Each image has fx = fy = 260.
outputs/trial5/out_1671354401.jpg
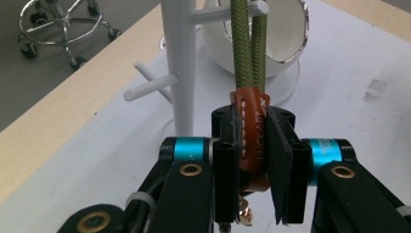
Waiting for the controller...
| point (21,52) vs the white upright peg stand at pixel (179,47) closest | The white upright peg stand at pixel (179,47). |
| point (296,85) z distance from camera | 13.9 inches. |
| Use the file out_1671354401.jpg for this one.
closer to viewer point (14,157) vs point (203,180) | Point (203,180). |
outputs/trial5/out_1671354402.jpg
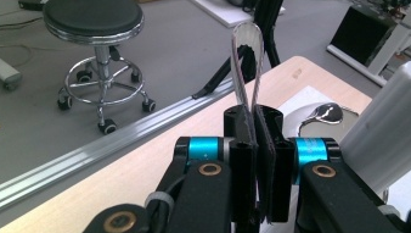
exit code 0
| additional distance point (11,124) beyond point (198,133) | 27.8 inches. |
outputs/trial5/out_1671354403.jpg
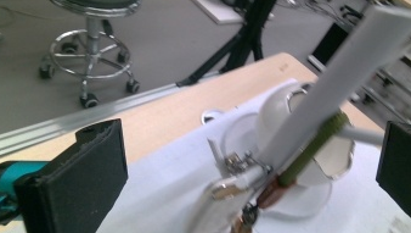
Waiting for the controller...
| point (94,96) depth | 44.9 inches. |
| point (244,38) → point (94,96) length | 29.5 inches. |
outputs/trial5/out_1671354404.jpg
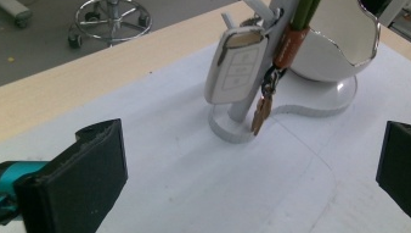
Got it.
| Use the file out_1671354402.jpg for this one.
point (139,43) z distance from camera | 64.8 inches. |
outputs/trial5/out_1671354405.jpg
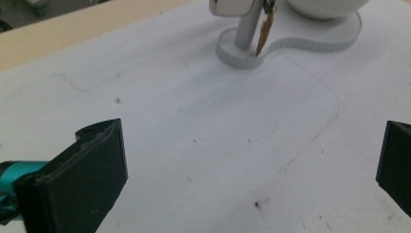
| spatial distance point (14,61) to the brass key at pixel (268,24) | 10.6 inches. |
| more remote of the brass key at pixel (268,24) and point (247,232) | The brass key at pixel (268,24). |
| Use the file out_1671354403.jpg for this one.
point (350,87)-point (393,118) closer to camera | Point (350,87). |
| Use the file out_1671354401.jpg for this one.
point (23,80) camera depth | 44.2 inches. |
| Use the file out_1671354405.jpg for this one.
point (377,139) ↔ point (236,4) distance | 7.6 inches. |
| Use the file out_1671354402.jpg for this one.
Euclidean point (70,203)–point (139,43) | 58.0 inches. |
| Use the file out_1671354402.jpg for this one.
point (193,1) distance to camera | 84.9 inches. |
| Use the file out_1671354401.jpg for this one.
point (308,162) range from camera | 2.9 inches. |
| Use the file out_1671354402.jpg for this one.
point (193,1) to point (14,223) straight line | 84.6 inches. |
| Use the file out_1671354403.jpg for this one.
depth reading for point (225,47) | 53.9 inches. |
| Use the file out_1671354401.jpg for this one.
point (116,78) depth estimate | 15.1 inches. |
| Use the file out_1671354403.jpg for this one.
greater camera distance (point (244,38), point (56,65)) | Point (244,38). |
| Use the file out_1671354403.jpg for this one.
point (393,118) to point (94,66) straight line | 78.6 inches. |
